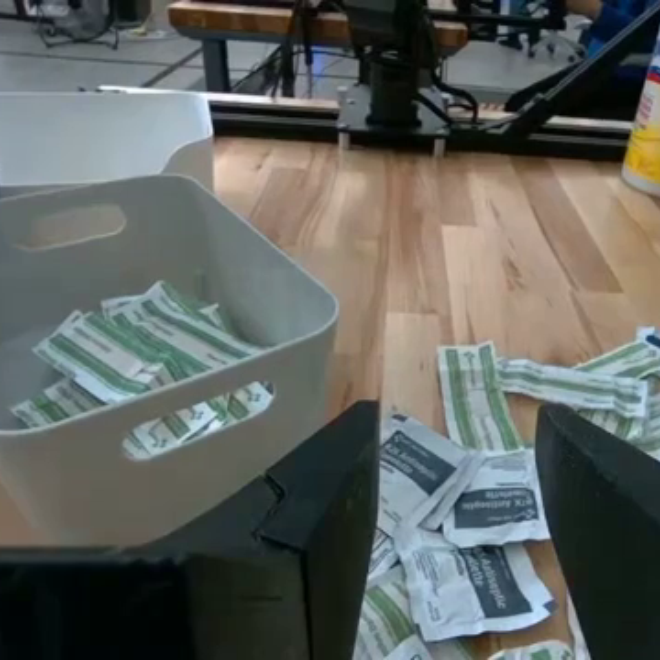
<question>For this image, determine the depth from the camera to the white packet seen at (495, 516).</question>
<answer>26.4 centimeters</answer>
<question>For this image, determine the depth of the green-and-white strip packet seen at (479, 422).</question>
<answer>31.8 centimeters</answer>
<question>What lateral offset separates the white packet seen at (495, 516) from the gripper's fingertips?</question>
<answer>2.4 centimeters right</answer>
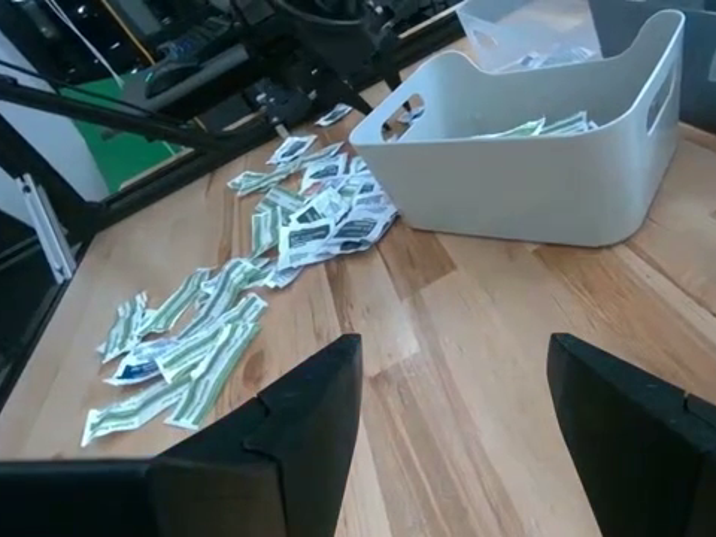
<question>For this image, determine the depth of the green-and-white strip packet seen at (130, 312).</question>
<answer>45.7 centimeters</answer>
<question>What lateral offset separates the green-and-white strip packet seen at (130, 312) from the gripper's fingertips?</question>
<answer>28.3 centimeters left</answer>
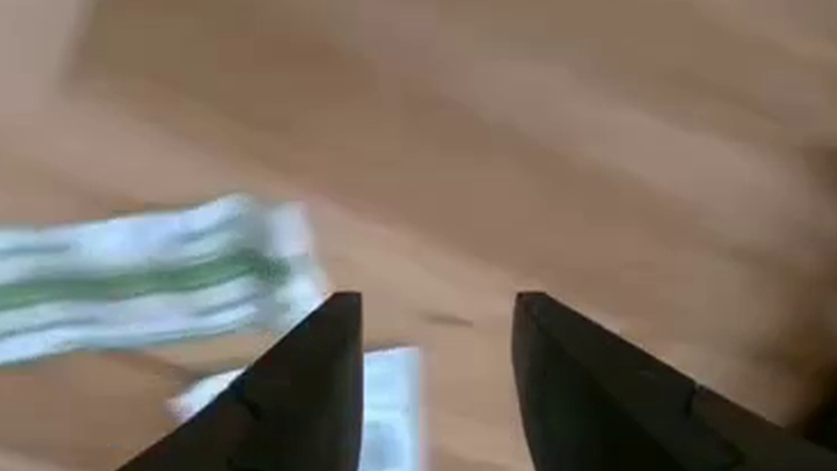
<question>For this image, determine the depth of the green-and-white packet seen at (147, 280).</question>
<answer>16.2 centimeters</answer>
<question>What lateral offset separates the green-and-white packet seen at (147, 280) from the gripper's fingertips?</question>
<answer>6.0 centimeters left</answer>
